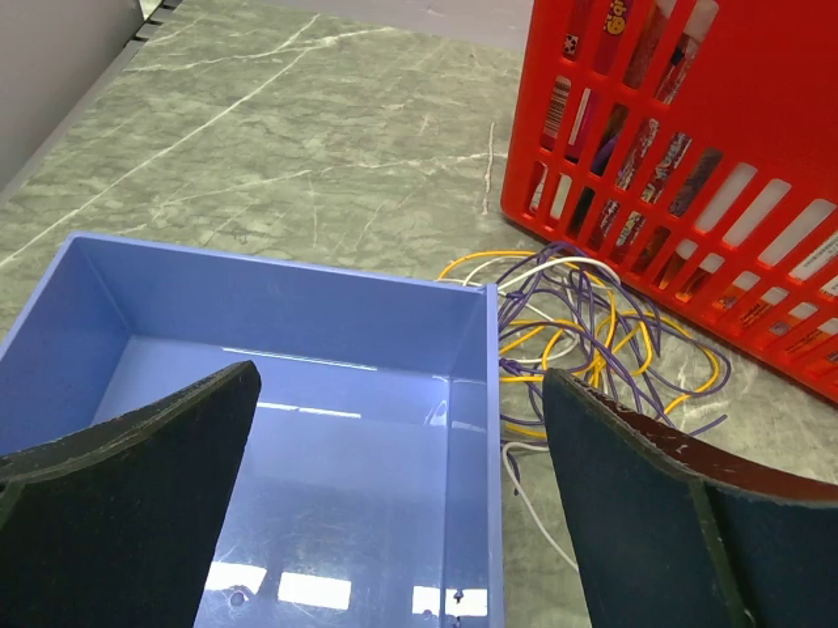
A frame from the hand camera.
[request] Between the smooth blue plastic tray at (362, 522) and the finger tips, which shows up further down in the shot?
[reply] In the shot, the smooth blue plastic tray at (362, 522) appears further down.
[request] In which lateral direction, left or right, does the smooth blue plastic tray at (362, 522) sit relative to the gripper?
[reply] Going by the photo, left.
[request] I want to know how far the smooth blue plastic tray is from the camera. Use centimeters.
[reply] Approximately 21.4 centimeters.
